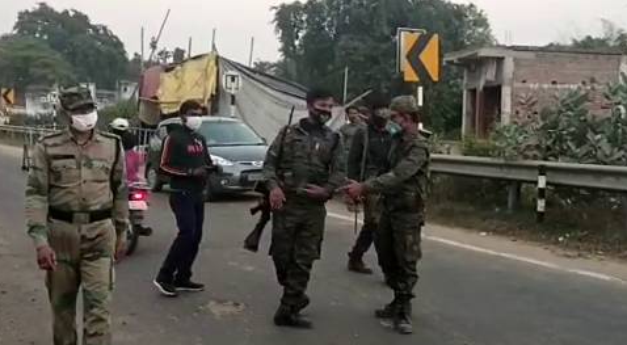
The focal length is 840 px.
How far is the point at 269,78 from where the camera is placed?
23.9 meters

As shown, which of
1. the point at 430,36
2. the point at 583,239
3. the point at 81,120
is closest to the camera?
the point at 81,120

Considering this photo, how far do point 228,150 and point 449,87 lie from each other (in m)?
24.2

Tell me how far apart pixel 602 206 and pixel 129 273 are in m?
6.00

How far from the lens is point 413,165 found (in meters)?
6.34

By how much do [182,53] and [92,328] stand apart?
40.2 meters

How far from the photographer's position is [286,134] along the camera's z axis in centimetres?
650

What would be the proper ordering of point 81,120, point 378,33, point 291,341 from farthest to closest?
point 378,33 → point 291,341 → point 81,120

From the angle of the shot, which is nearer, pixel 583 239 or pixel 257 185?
pixel 257 185

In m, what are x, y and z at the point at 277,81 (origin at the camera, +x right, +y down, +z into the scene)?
(-1.02, -2.56, 23.88)

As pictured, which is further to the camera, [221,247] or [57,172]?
[221,247]

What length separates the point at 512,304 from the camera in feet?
23.3

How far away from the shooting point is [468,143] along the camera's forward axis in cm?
1325

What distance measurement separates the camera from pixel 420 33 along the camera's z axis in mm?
12819

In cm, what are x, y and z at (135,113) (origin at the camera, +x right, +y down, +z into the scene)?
(-613, -204, 2924)

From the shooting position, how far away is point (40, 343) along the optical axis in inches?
238

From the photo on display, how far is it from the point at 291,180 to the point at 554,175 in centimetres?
532

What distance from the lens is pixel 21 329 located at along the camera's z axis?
6418 millimetres

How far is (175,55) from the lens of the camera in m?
44.8

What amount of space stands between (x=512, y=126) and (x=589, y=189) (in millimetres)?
1956

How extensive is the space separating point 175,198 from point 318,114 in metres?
2.05

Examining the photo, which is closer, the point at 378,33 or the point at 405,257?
the point at 405,257

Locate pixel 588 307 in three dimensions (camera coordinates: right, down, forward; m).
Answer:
(2.29, 1.12, 6.99)
